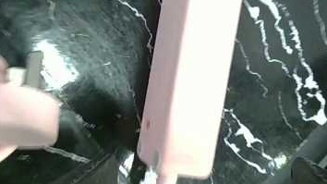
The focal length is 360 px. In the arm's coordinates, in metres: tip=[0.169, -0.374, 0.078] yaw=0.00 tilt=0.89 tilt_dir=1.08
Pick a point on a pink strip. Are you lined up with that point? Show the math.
Pink strip: at (199, 34)
Where the gripper would land if it went straight down: (170, 152)
Error right in the picture ≈ 0.011 m
Error up in the picture ≈ 0.056 m
Picture right, in the arm's axes = (cos(yaw), sin(yaw)) = (cos(0.00), sin(0.00)) = (1.000, 0.000)
Picture up, in the arm's axes = (-sin(yaw), cos(yaw)) = (0.000, 1.000)
Move = error right × picture right + error up × picture up = 0.011 × (1.000, 0.000) + 0.056 × (0.000, 1.000) = (0.011, 0.056) m
New position = tip + move = (0.169, -0.374) + (0.011, 0.056) = (0.180, -0.318) m
Length of the move = √(0.011² + 0.056²) = 0.057 m
Lined up (within 0.02 m)? 0.057 ≥ 0.02, so no
